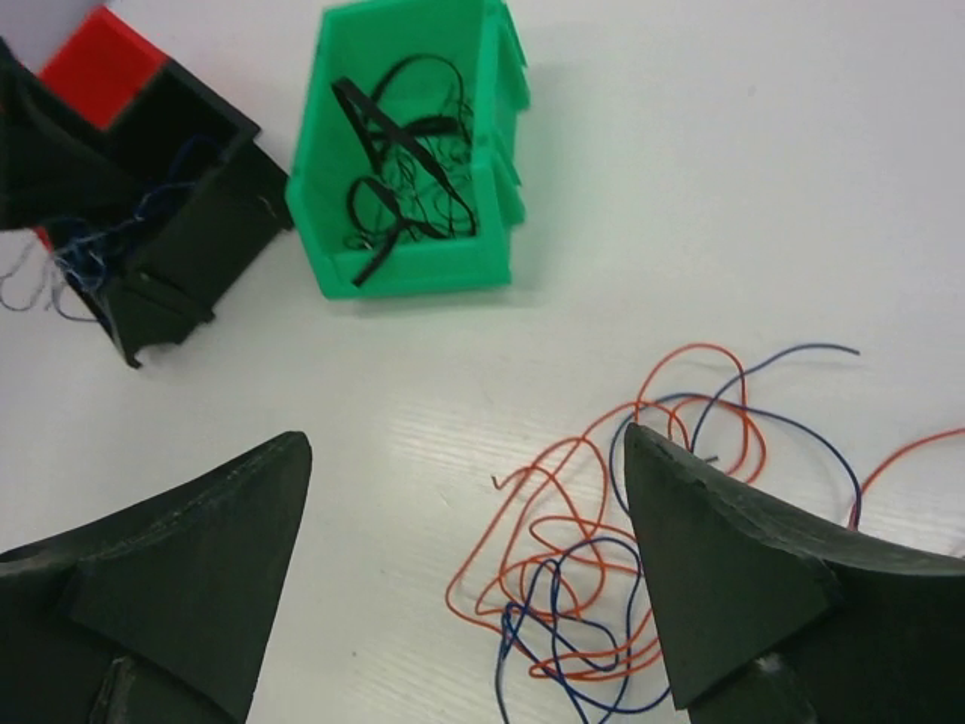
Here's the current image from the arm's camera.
Which way, and how far, should the hand shift sideways to be centered on the green plastic bin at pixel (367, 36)?
left 6.8 cm
How far in front of the end effector tip, along its axis, is the green plastic bin?
31.9 cm
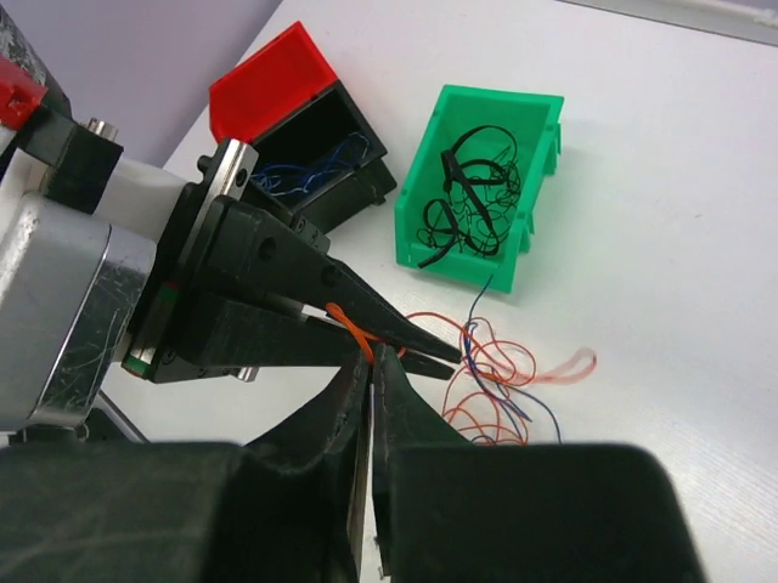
Which way, and how far, should the hand shift sideways to be centered on the green plastic bin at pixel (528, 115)?
right 13.5 cm
How far in front of the end effector tip, along its axis, is the green plastic bin?
33.6 cm
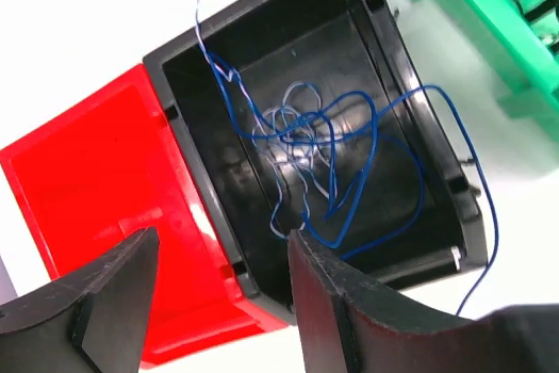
Which way, and how far, should the hand shift sideways to be centered on the red plastic bin at pixel (101, 174)?
left 9.4 cm
How far in front of the end effector tip, along its axis, is the red plastic bin at pixel (101, 174)?
12.1 cm
